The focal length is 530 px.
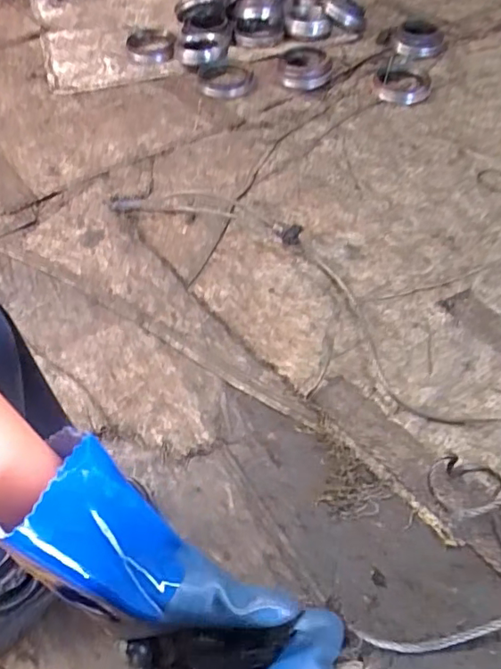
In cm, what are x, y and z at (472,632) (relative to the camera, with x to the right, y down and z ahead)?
(26.8, 36.0, 64.0)

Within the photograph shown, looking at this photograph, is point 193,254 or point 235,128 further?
point 235,128

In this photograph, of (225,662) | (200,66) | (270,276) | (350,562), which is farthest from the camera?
(200,66)

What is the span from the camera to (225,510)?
29.44 inches

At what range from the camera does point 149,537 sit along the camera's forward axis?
0.343 metres

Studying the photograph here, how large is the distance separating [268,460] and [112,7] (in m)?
1.848

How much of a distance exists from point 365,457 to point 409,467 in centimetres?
6.5

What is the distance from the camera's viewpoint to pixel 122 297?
985 millimetres

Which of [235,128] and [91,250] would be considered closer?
[91,250]

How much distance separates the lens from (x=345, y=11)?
1.518m

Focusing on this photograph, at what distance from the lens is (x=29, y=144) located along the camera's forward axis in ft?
4.265

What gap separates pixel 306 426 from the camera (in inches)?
32.22

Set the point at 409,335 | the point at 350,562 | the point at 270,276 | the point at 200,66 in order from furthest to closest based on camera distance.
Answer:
1. the point at 200,66
2. the point at 270,276
3. the point at 409,335
4. the point at 350,562

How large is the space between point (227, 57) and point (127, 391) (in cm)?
113.8

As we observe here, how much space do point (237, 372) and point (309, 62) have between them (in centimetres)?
104.5

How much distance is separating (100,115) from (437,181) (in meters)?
0.894

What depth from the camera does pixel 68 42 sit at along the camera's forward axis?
1719 mm

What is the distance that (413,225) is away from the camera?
42.45 inches

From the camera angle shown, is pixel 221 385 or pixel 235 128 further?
pixel 235 128

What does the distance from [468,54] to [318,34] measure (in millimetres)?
420

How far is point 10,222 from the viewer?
1.118 metres

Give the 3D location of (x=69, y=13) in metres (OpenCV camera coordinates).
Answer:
(-0.642, -1.140, 1.887)

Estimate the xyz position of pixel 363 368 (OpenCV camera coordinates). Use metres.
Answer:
(0.186, 0.057, 0.876)
